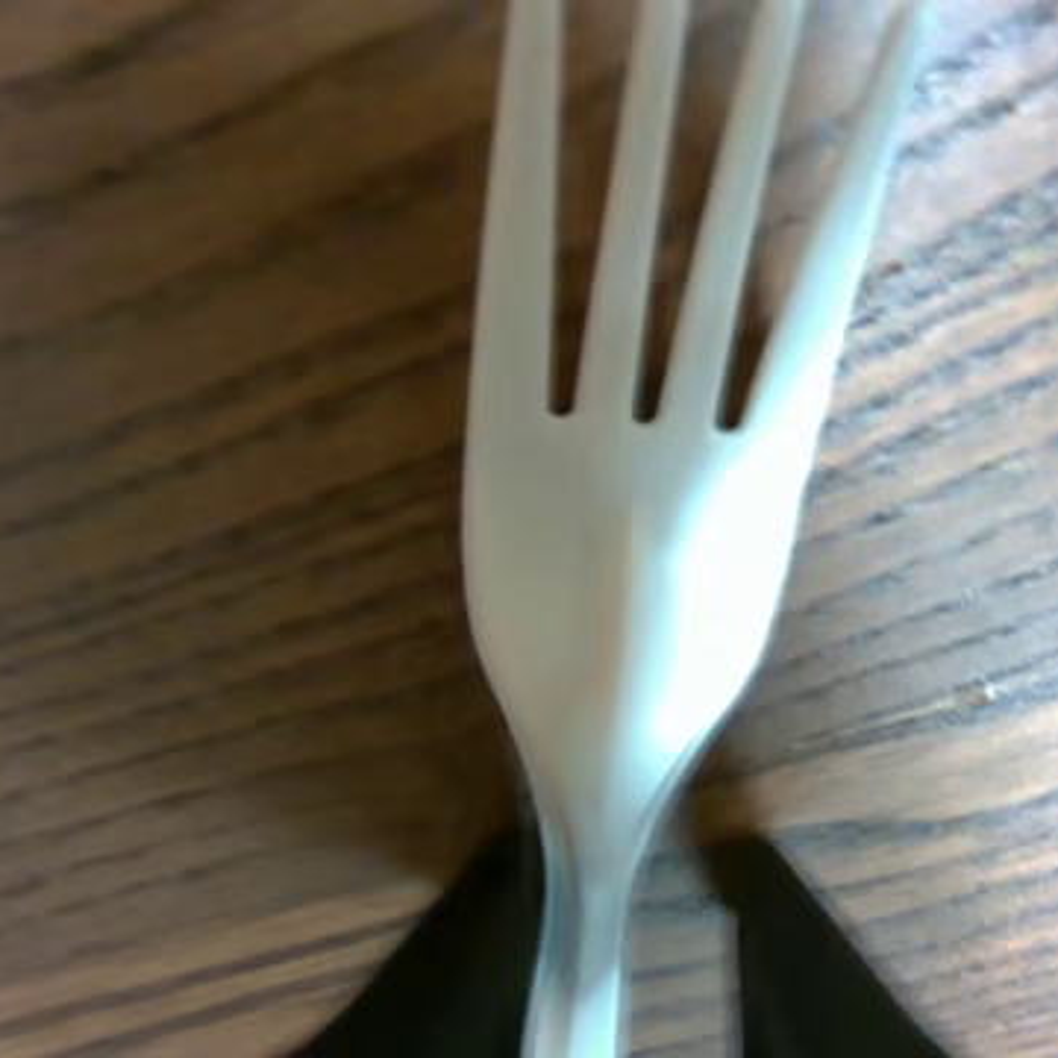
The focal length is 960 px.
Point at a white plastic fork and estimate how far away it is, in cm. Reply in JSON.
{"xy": [627, 515], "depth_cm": 7.8}
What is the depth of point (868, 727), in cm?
9.0
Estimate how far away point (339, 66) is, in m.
0.07
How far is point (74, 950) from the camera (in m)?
0.10
